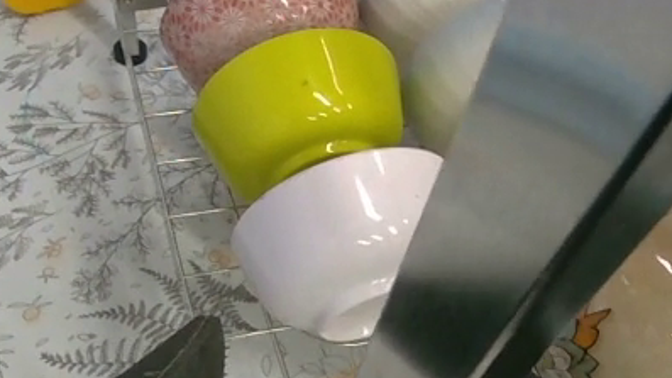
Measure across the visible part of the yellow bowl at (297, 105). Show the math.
True span ≈ 10.2 cm
Edge pixels: (201, 143), (395, 67)
Span in the image = sqrt((395 - 201)^2 + (143 - 67)^2) = 208 px
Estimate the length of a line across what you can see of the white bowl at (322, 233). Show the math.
True span ≈ 8.2 cm
Edge pixels: (286, 324), (356, 153)
Span in the image = sqrt((356 - 286)^2 + (324 - 153)^2) = 185 px
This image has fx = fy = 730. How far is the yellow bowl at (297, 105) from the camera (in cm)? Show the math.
Depth = focal length * true span / span in the image = 730 * 10.2 / 208 = 35.8 cm
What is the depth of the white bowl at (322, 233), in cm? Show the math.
Depth = focal length * true span / span in the image = 730 * 8.2 / 185 = 32.4 cm
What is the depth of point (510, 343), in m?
0.08
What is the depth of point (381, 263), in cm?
30.8
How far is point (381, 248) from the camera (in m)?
0.31
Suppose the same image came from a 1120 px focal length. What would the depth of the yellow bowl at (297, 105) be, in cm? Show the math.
Depth = focal length * true span / span in the image = 1120 * 10.2 / 208 = 54.9 cm
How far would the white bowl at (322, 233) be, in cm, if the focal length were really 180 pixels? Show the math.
Depth = focal length * true span / span in the image = 180 * 8.2 / 185 = 8.0 cm
